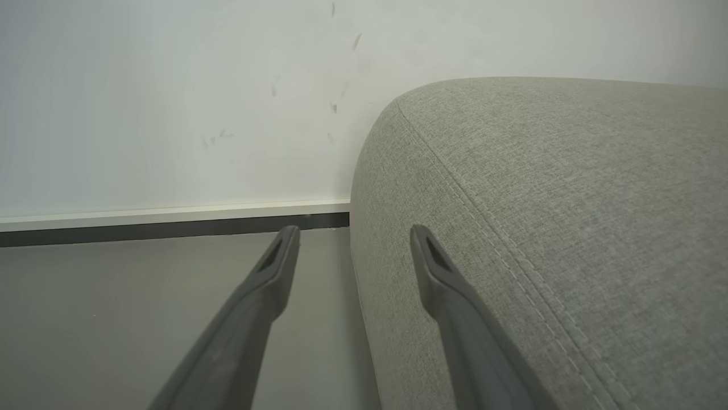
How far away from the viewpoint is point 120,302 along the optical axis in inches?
16.38

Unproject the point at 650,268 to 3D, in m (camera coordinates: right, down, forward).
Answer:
(0.108, 0.019, 0.098)

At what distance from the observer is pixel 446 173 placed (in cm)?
17.6

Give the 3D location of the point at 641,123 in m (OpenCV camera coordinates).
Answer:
(0.180, -0.062, 0.171)

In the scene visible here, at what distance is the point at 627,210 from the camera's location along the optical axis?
0.385 feet

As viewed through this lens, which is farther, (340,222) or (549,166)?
(340,222)

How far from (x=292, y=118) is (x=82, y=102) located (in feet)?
0.933

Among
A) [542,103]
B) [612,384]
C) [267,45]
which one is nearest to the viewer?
[612,384]

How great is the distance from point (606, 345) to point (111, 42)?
20.81 inches

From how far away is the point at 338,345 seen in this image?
0.394 metres

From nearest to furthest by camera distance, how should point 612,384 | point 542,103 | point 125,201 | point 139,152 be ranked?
1. point 612,384
2. point 542,103
3. point 139,152
4. point 125,201

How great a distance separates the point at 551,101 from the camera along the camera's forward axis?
203mm

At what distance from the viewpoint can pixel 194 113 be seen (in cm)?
38.9

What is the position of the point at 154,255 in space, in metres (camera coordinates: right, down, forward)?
(-0.381, 0.066, 0.487)

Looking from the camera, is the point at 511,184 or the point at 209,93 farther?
the point at 209,93

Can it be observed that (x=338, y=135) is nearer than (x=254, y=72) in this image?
No

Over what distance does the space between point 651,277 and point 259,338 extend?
13.7 centimetres

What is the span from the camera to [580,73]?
1.422 ft

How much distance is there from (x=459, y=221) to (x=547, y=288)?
0.056m

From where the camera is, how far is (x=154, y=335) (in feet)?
1.259

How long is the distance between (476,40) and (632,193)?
35.7 centimetres

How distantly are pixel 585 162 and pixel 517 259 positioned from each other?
2.90 inches

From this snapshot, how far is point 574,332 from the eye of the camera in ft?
0.314
